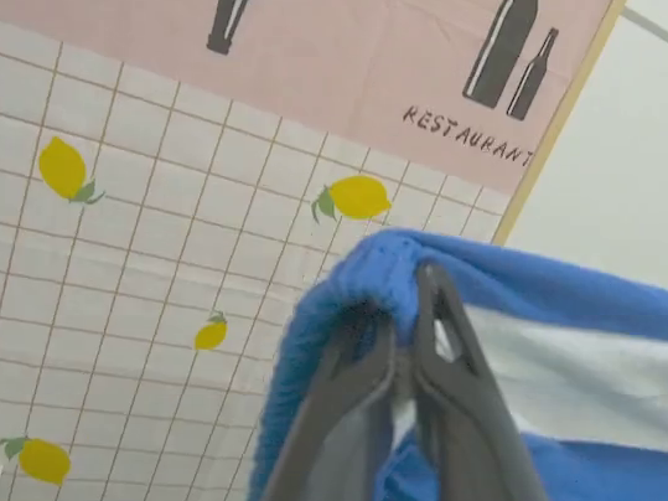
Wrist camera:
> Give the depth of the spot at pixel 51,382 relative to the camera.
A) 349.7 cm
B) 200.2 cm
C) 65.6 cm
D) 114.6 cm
C
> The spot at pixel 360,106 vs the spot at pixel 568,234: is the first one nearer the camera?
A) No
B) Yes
B
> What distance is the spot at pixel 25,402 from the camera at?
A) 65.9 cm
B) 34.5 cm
A
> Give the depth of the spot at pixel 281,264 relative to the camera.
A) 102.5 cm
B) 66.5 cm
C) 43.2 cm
B
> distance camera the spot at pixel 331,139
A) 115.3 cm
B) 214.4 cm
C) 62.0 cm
C
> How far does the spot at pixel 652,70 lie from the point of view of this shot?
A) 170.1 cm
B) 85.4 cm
B
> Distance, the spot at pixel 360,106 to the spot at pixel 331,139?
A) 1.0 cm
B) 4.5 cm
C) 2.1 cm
B
